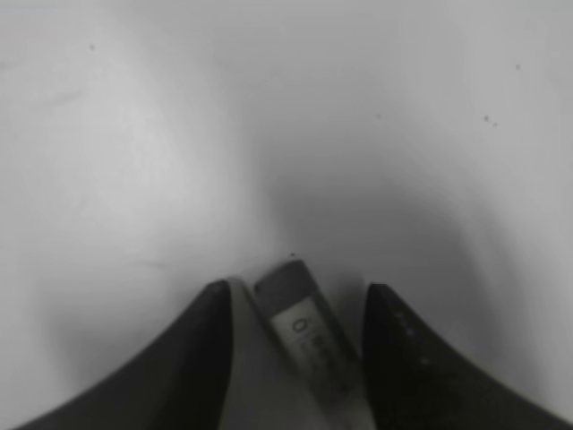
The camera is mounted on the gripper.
### What is the distance between the camera and point [449, 153]?
around 122 mm

### What's the distance from my viewpoint to the eraser located at [310, 337]?
around 115 mm

### How far is point [158, 182] located from the eraser located at [310, 337]?
around 56 mm

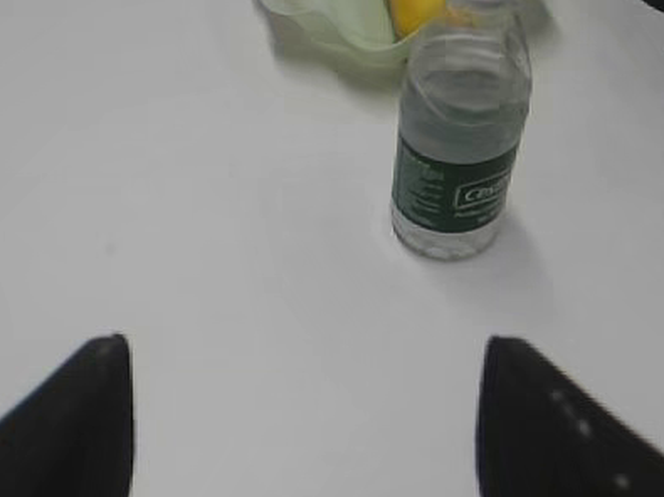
### What is the distance between the camera and point [78, 385]?
around 100 mm

### What's the distance from my viewpoint to the bottle located at [463, 121]?
around 363 mm

### How far is the bottle located at [463, 121] located from point [594, 182]?
around 148 mm

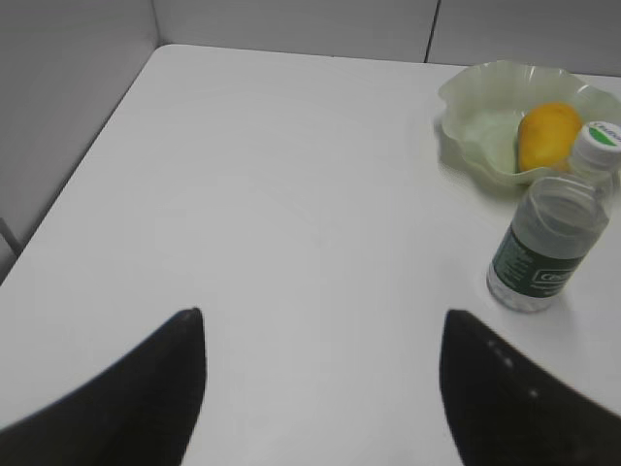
### What is the distance between the camera and point [304, 34]?
around 676 mm

### What's the distance from my viewpoint to point [299, 38]?
around 681 mm

### How far is point [299, 38] located from point [286, 144]?
around 211 mm

